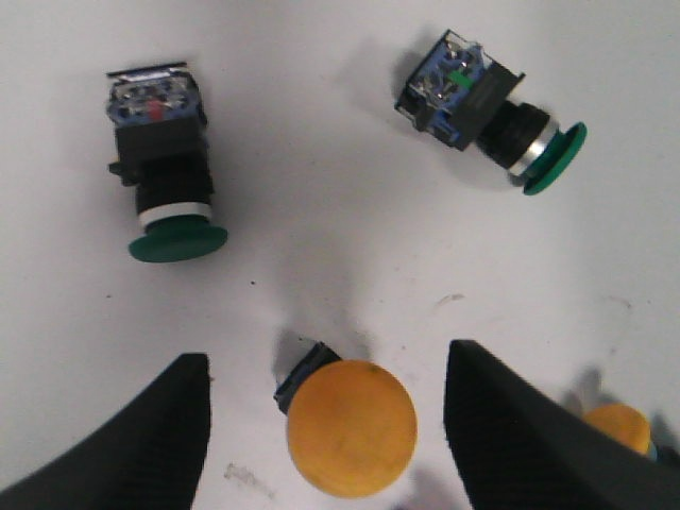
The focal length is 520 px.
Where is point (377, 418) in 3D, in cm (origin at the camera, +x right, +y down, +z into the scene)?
(1.1, 5.5, 15.3)

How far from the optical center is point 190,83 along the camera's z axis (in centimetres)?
22.2

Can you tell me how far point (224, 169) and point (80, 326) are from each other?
0.305 ft

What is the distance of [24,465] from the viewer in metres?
0.217

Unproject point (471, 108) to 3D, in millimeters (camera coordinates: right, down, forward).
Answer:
(57, -53, 227)

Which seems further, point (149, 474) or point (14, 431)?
point (14, 431)

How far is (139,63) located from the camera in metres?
0.249

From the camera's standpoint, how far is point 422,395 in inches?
9.28

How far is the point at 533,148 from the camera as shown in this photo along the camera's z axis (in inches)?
8.88

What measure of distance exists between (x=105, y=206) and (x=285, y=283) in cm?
8.8

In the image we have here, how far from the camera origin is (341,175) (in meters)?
0.249

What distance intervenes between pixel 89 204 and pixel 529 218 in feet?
0.675

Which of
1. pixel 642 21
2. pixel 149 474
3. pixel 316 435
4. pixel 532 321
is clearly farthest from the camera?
pixel 642 21

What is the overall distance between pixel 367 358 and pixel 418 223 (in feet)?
0.221

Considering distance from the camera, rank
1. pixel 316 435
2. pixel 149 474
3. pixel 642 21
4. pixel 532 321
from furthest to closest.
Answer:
pixel 642 21 → pixel 532 321 → pixel 316 435 → pixel 149 474

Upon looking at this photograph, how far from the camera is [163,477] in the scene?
0.082m

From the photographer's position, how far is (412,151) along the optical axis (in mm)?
254

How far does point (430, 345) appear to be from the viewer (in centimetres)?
24.0

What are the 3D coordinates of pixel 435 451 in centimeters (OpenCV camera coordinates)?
(4.2, 9.7, 23.3)

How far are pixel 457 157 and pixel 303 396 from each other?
0.148 m

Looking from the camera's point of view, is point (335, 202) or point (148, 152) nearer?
point (148, 152)

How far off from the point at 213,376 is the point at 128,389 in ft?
0.118

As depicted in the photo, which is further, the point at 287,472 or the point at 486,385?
the point at 287,472
